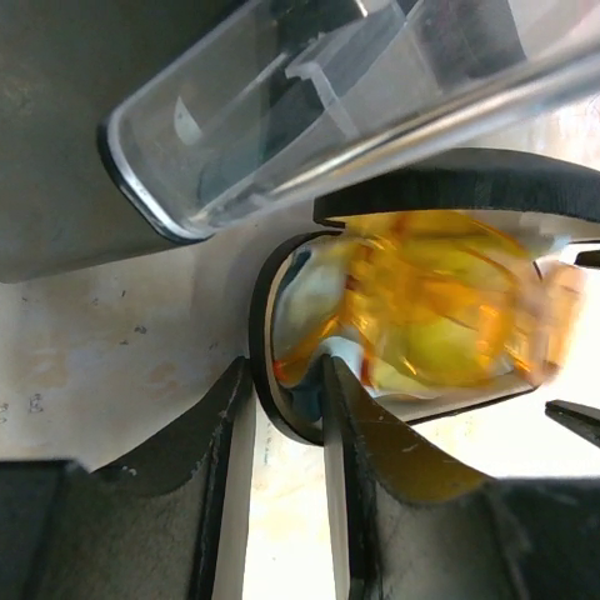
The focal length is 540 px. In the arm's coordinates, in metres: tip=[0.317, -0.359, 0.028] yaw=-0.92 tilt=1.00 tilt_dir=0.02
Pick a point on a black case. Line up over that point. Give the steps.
Black case: pixel (499, 188)
Going straight down, the gripper lands at: (287, 370)
Error right in the image ~ 0.019 m
Error up in the image ~ 0.047 m
Image right, in the arm's axes = (cos(yaw), sin(yaw)) = (cos(-0.92), sin(-0.92)) = (0.606, -0.796)
Image up, in the arm's axes = (-sin(yaw), cos(yaw)) = (0.796, 0.606)
Move = error right * image right + error up * image up = 0.019 * (0.606, -0.796) + 0.047 * (0.796, 0.606) = (0.049, 0.013) m
Target = tip + move = (0.317, -0.359) + (0.049, 0.013) = (0.366, -0.346) m
Length of the move = sqrt(0.049**2 + 0.013**2) = 0.051 m
Lined up to begin with (within 0.02 m)? 0.051 >= 0.02, so no
